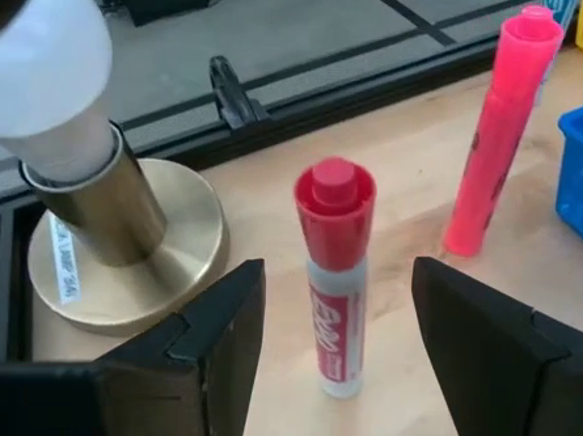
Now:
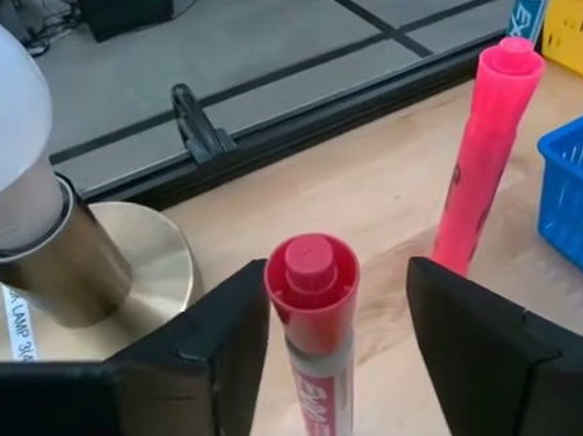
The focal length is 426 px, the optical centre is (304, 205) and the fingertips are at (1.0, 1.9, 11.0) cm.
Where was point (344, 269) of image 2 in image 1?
[363, 186]
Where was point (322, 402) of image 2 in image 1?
[336, 327]
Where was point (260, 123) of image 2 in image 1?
[292, 96]
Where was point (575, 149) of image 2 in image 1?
out of view
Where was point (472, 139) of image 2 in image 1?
[491, 105]
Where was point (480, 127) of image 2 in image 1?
[499, 93]
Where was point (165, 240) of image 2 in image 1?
[199, 198]
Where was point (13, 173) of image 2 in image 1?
[73, 110]
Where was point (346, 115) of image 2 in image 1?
[375, 94]
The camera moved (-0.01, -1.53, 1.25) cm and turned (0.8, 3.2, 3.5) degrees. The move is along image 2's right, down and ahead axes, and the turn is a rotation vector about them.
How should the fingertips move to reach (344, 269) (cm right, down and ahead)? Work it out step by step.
Same point in image 1: (363, 186)
Lens distortion: small
Corrected for the turn = (363, 186) rotated by (-0.8, -3.2, -3.5) degrees = (338, 189)
Disparity in y = 189 − 269 = -80 px
Pixels from centre = 189 − 205 = -16 px
Depth = (focal length × move down − pixels from centre × move ahead) / disparity = (426 × (-1.53) − (-16) × 1.25) / (-80) = (-651.78 − (-20)) / (-80) = -631.78 / (-80) = 7.9 cm
Right of the camera = (x − centre x) × depth / focal length = (344 − 304) × 7.9 / 426 = 0.7 cm
Down from the camera = (y − centre y) × depth / focal length = (269 − 205) × 7.9 / 426 = 1.2 cm
Offset = (right, down, depth) − fingertips = (0.7, 1.2, 7.9) − (1.0, 1.9, 11.0) = (-0.3, -0.7, -3.1) cm
Is that point where the fingertips would close? maybe
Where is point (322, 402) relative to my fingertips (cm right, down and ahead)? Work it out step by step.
Same point in image 1: (336, 327)
Lens distortion: small
Corrected for the turn = (336, 327) rotated by (-0.8, -3.2, -3.5) degrees = (320, 332)
Disparity in y = 332 − 402 = -70 px
Pixels from centre = 332 − 205 = 127 px
Depth = (focal length × move down − pixels from centre × move ahead) / disparity = (426 × (-1.53) − 127 × 1.25) / (-70) = (-651.78 − 158.75) / (-70) = -810.53 / (-70) = 11.6 cm
Right of the camera = (x − centre x) × depth / focal length = (322 − 304) × 11.6 / 426 = 0.5 cm
Down from the camera = (y − centre y) × depth / focal length = (402 − 205) × 11.6 / 426 = 5.4 cm
Offset = (right, down, depth) − fingertips = (0.5, 5.4, 11.6) − (1.0, 1.9, 11.0) = (-0.5, 3.5, 0.6) cm
Is that point where the fingertips would close? no
